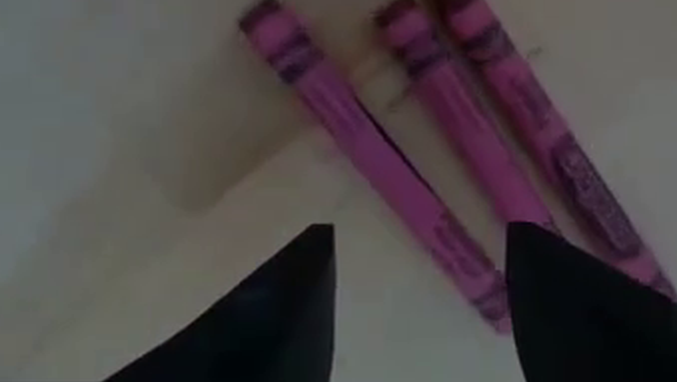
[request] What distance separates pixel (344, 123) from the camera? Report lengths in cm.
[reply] Approximately 11.9 cm.
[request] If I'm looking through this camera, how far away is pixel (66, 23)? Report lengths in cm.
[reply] Approximately 11.5 cm.
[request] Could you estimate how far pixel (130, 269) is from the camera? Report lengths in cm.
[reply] Approximately 12.6 cm.
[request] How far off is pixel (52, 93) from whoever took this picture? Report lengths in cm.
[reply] Approximately 11.7 cm.
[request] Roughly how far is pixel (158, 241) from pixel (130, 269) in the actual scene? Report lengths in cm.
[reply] Approximately 0.8 cm.
